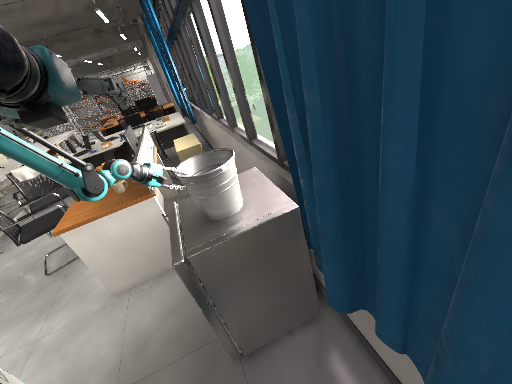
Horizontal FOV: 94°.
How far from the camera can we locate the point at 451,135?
0.32 metres

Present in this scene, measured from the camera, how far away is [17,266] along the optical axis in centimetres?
292.3

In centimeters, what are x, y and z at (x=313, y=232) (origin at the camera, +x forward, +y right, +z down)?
(86.7, 20.9, 14.7)

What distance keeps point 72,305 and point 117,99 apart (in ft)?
8.24

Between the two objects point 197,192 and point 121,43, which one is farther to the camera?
point 121,43

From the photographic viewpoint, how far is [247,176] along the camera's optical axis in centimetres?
142.0

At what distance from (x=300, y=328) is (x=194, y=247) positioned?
910 mm

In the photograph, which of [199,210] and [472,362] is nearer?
[472,362]

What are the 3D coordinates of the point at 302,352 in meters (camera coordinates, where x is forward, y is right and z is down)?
(1.329, 0.259, 0.893)

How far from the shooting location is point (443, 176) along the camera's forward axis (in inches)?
14.07

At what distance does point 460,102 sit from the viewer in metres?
0.30

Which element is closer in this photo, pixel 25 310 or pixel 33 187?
pixel 25 310

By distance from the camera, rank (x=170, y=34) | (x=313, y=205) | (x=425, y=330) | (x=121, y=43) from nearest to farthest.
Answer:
1. (x=425, y=330)
2. (x=313, y=205)
3. (x=170, y=34)
4. (x=121, y=43)

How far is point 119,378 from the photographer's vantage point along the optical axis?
1.47 metres

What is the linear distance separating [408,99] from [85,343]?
93.59 inches

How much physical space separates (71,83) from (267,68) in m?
0.53

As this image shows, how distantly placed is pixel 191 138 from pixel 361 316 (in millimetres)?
3292

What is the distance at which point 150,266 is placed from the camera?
6.852 ft

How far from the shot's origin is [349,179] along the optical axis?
54.4 cm

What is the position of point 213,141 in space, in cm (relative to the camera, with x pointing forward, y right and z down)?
(403.5, -71.8, -85.3)

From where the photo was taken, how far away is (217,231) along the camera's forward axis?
1.04m

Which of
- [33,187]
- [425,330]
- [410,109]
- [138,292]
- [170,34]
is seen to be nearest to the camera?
[410,109]

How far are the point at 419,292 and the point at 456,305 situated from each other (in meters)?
0.18
